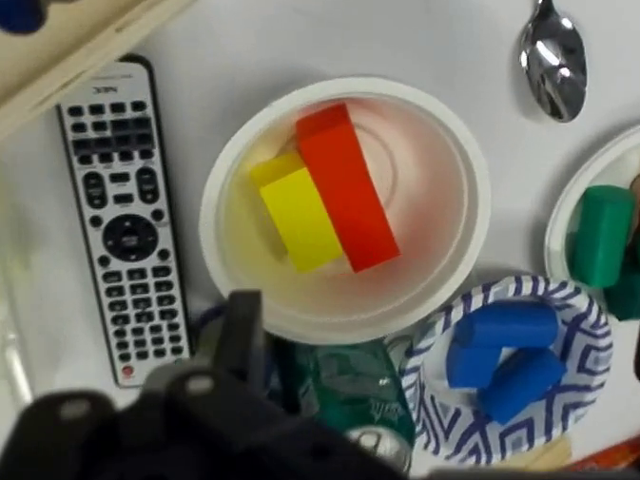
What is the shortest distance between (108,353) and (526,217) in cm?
27.5

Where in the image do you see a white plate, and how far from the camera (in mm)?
(612, 169), 438 mm

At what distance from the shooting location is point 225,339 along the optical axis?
13.2 cm

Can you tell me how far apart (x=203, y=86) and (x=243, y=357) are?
0.911 feet

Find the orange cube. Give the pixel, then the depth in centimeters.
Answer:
[346,189], 37.9 centimeters

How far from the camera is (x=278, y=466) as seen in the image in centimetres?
8.9

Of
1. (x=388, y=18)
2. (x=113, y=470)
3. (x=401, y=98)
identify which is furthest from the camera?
(x=388, y=18)

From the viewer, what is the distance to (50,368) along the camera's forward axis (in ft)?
1.44

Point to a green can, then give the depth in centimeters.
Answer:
(359, 389), 37.1 centimeters

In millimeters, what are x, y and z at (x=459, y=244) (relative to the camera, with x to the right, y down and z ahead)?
(77, 3, 387)

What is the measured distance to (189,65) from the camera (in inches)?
14.69

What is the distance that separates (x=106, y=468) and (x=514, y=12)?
1.158 ft

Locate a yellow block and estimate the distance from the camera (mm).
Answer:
(301,220), 383 mm

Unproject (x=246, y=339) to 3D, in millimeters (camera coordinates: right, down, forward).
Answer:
(-14, 19, 133)

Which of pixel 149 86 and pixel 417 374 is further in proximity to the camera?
pixel 417 374

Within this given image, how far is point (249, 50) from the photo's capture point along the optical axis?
0.38 metres

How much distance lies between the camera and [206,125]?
38.9cm

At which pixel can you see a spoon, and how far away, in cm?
(554,64), 38.6 cm

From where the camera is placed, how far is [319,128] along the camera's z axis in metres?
0.37

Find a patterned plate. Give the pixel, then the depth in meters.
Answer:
(588, 359), 0.478 meters

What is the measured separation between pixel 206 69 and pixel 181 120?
0.103 feet

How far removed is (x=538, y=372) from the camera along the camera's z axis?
482 mm

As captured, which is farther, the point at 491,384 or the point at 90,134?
the point at 491,384
